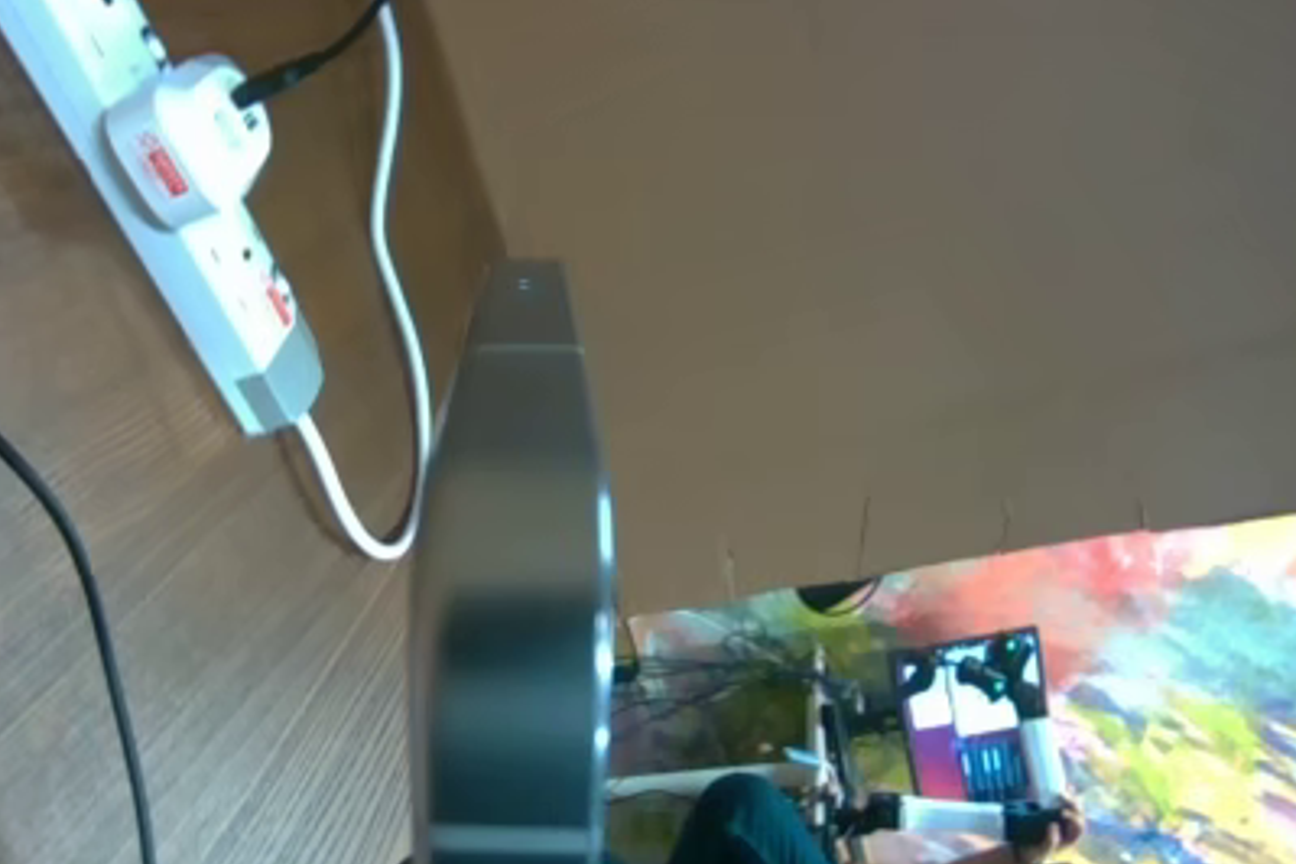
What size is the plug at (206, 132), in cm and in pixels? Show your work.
Actual size ~ 5.5 cm
Edges: (130, 177), (254, 105)
Size in the image = sqrt((254 - 130)**2 + (177 - 105)**2) = 143 px
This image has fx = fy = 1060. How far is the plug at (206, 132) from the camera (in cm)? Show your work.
Distance = focal length * actual size / size in the image = 1060 * 5.5 / 143 = 40.8 cm
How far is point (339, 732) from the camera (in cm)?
50.8
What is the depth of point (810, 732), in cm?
243.8
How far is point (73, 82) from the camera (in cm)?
37.4
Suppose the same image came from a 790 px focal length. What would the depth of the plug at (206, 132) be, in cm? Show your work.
Distance = focal length * actual size / size in the image = 790 * 5.5 / 143 = 30.4 cm
